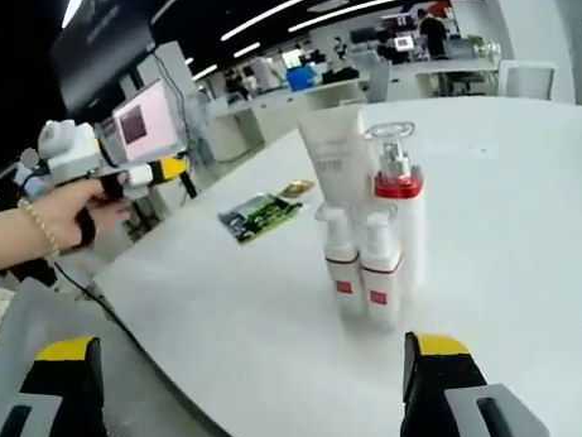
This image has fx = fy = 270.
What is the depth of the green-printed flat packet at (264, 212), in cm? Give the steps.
Real size ≈ 13.3 cm
Edge pixels: (229, 230), (291, 199)
Size in the image = √((291 − 229)² + (230 − 199)²) = 69 px
Depth = focal length × real size ÷ size in the image = 270 × 13.3 ÷ 69 = 52.0 cm
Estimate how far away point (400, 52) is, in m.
3.573
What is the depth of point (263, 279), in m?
0.352
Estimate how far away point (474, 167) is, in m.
0.353
